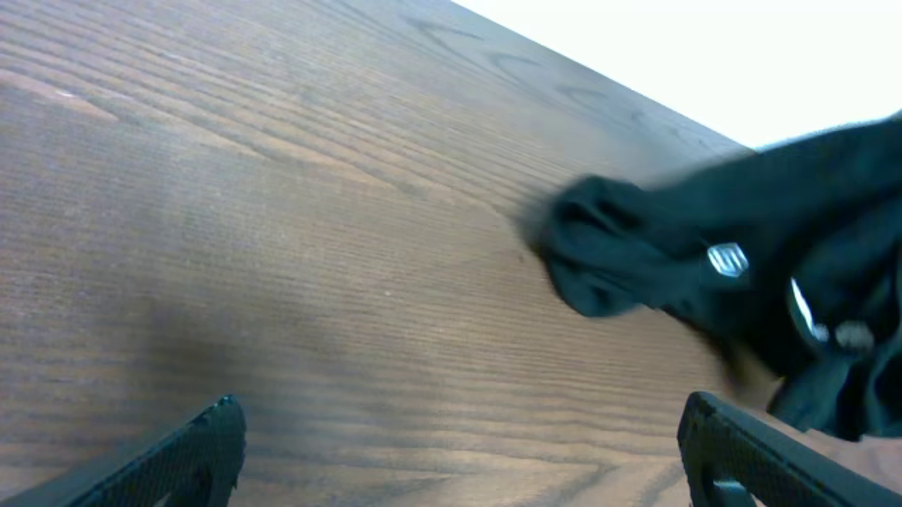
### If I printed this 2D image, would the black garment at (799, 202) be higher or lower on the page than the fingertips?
higher

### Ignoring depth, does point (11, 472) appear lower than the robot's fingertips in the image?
yes

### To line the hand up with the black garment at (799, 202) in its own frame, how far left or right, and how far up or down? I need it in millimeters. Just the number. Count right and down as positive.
(253, 40)

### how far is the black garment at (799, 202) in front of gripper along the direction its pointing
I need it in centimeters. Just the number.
24.5

